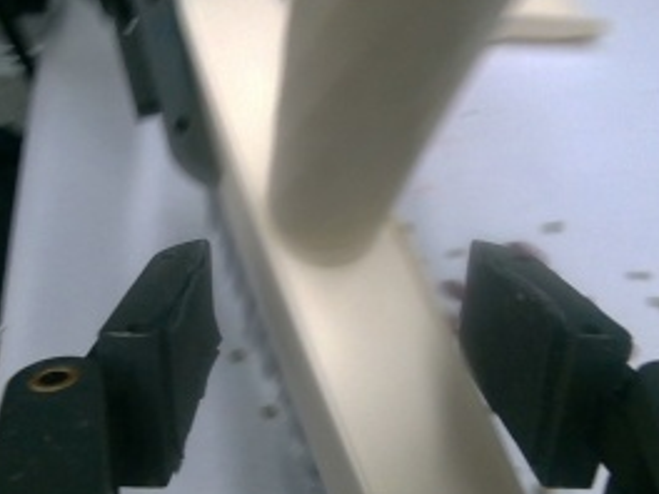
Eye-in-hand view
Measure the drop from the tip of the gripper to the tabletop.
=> 0.095 m
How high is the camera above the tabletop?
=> 0.192 m
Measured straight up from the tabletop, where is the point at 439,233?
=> 0.000 m
